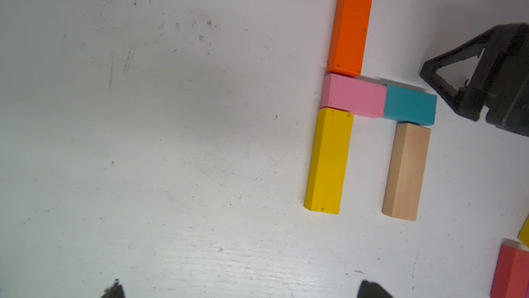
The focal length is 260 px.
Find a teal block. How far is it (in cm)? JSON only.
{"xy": [409, 105], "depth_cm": 24.9}
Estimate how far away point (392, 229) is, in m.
0.266
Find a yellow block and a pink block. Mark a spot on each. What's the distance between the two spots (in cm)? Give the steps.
Yellow block: pixel (334, 126), depth ≈ 23.4 cm
Pink block: pixel (355, 96), depth ≈ 23.6 cm
Difference across the image ≈ 3.3 cm
Depth difference = 23.6 - 23.4 = 0.2 cm
Total distance = sqrt(difference across the image^2 + depth difference^2) = sqrt(3.3^2 + 0.2^2) = 3.3 cm
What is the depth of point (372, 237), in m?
0.262
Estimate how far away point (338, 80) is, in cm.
23.1
